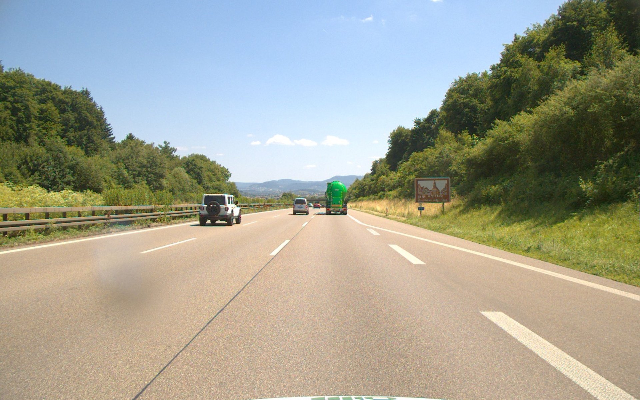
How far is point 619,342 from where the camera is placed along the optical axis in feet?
19.5

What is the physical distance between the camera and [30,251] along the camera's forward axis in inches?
620

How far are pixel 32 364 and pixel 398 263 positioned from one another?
31.8 feet

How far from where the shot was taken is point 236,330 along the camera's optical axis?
6.42 meters

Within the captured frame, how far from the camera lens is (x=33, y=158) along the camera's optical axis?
7526cm

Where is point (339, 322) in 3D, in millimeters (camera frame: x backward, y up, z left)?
(-6832, -1522, -180)

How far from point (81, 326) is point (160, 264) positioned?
639cm

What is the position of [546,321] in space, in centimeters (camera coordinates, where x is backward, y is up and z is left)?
(-699, -154, -288)

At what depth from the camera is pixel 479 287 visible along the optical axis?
9.78 m

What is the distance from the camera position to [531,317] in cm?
722

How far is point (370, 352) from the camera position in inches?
213

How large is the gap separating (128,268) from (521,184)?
28.0 meters

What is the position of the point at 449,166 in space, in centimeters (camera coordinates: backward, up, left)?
(-5701, 307, -1318)

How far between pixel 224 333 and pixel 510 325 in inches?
139

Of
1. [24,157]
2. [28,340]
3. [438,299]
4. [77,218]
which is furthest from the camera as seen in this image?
[24,157]

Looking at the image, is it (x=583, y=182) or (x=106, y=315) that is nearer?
(x=106, y=315)

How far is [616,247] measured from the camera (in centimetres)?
1655

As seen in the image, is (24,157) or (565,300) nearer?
(565,300)

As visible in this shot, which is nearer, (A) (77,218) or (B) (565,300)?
(B) (565,300)

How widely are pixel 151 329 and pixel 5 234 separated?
600 inches

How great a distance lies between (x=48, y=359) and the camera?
526 cm

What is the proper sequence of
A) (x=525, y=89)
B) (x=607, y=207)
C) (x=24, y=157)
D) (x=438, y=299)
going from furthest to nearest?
(x=24, y=157), (x=525, y=89), (x=607, y=207), (x=438, y=299)

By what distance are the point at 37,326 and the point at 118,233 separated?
1917 cm
